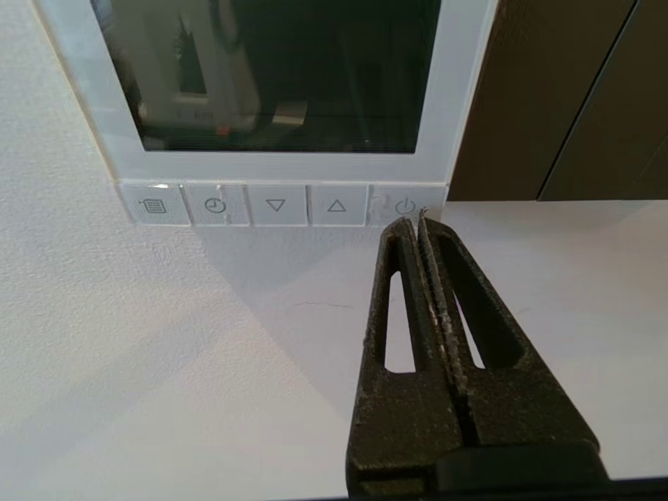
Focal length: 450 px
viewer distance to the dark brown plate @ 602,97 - 10.5 centimetres
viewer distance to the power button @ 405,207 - 11.8 centimetres
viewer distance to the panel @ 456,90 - 9.5 centimetres
